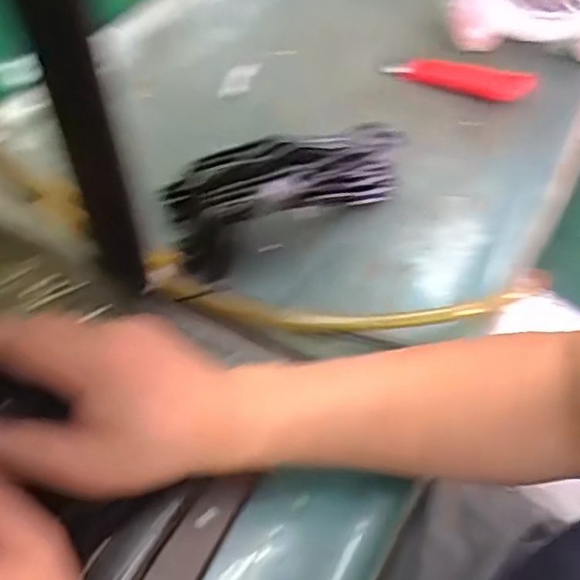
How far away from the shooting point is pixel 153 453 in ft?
1.026

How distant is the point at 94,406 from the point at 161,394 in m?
0.035

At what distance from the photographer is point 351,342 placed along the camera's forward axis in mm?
461

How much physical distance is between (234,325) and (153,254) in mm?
86

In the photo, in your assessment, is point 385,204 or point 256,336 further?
point 385,204

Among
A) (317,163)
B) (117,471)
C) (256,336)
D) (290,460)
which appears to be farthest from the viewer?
(317,163)

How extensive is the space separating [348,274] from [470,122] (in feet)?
0.817

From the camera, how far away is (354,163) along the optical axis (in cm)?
53.2

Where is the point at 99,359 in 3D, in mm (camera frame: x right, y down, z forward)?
(-104, 38, 323)

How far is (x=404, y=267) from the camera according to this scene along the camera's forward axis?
0.516 metres

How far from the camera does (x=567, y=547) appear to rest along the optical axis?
13.13 inches

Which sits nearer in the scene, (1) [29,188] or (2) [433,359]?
(2) [433,359]

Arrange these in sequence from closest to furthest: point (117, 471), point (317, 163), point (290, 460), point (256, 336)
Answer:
1. point (117, 471)
2. point (290, 460)
3. point (256, 336)
4. point (317, 163)

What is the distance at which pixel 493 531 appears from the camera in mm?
461

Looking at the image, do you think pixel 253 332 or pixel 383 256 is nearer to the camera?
pixel 253 332

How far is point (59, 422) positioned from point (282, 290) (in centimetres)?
24.1

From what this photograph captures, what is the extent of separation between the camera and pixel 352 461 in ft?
1.180

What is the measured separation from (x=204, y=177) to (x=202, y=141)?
9.6 centimetres

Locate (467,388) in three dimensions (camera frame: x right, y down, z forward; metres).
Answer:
(0.104, 0.058, 0.348)

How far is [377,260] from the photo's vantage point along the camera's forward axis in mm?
520

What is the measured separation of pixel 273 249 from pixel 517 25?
401 millimetres

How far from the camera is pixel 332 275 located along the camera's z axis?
0.513 meters

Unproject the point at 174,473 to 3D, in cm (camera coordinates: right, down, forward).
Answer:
(-6.2, 9.9, 31.8)
